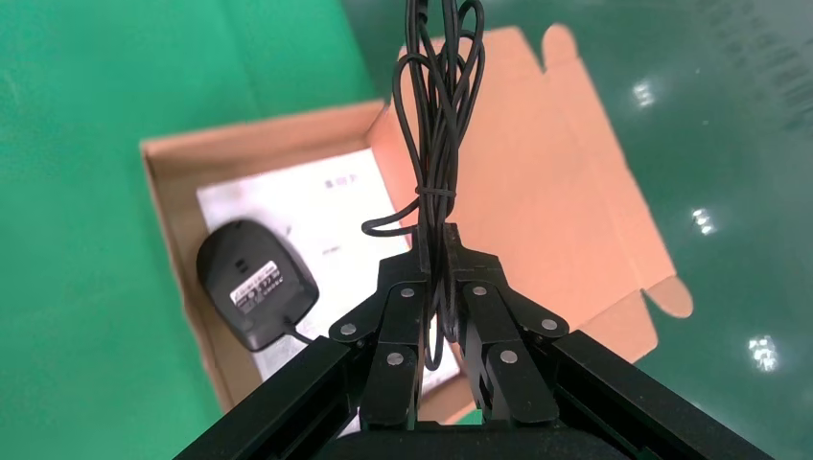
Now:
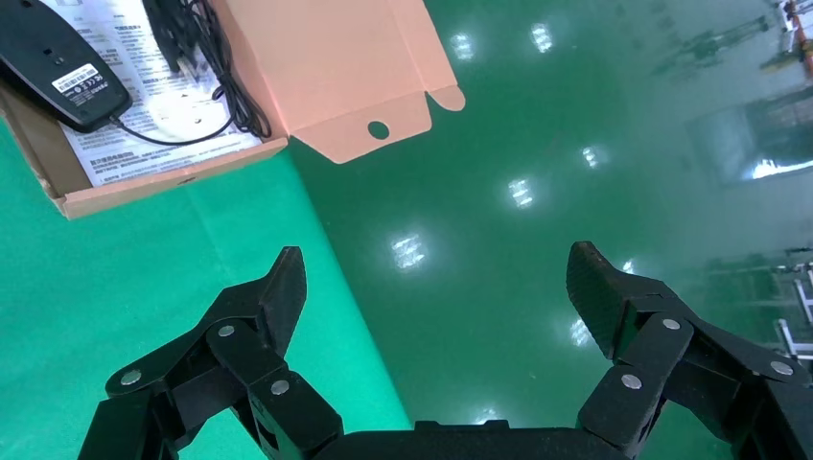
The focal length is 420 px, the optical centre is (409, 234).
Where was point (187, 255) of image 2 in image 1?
out of view
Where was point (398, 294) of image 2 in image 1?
out of view
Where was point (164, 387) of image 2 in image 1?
on the gripper
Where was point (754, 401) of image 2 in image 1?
on the gripper
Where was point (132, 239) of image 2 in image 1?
out of view
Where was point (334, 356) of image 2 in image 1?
out of view
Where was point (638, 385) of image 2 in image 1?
on the gripper
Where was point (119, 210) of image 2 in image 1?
out of view
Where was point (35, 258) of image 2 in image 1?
out of view
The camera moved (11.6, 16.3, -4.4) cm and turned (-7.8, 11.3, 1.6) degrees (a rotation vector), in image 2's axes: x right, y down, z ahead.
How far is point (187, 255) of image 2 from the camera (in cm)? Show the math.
Match in image 1: out of view, so can't triangulate
Depth ≈ 36.5 cm
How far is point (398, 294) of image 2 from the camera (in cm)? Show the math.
Match in image 1: out of view, so can't triangulate
Depth ≈ 49.3 cm
